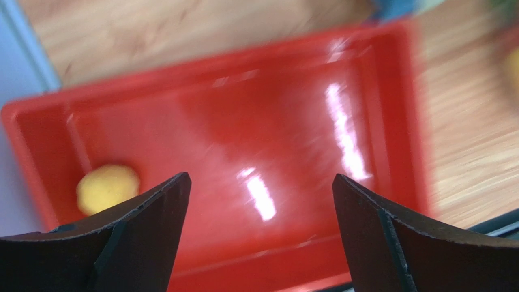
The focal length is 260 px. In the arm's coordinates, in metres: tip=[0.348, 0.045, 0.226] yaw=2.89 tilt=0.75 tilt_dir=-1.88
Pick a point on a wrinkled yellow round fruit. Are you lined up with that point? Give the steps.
Wrinkled yellow round fruit: at (108, 185)
Going straight down, the gripper lands at: (255, 142)
Offset right in the picture ≈ -0.175 m
Offset up in the picture ≈ -0.046 m
Picture right, in the arm's axes = (cos(yaw), sin(yaw)) = (cos(2.89), sin(2.89)) = (-0.969, 0.249)
Picture up, in the arm's axes = (-sin(yaw), cos(yaw)) = (-0.249, -0.969)
Move = offset right × picture right + offset up × picture up = -0.175 × (-0.969, 0.249) + (-0.046) × (-0.249, -0.969) = (0.181, 0.001) m
New position = tip + move = (0.348, 0.045) + (0.181, 0.001) = (0.529, 0.046) m
Distance to move = √(0.181² + 0.001²) = 0.181 m
Lined up (within 0.02 m)? 0.181 ≥ 0.02, so no
